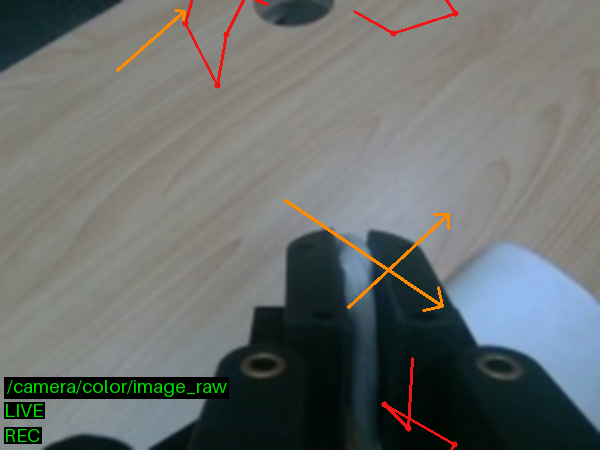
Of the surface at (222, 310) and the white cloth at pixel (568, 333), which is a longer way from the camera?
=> the surface at (222, 310)
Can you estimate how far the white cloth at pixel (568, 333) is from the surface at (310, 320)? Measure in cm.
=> about 14.9cm
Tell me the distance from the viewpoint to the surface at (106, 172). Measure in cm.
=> about 27.4cm
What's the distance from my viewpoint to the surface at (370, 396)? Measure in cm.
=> about 8.7cm
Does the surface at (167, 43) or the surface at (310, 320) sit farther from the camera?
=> the surface at (167, 43)
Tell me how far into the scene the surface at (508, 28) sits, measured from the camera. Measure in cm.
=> about 31.4cm
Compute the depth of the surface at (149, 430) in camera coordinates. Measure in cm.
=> about 20.4cm
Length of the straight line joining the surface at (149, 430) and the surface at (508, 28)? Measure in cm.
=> about 28.2cm
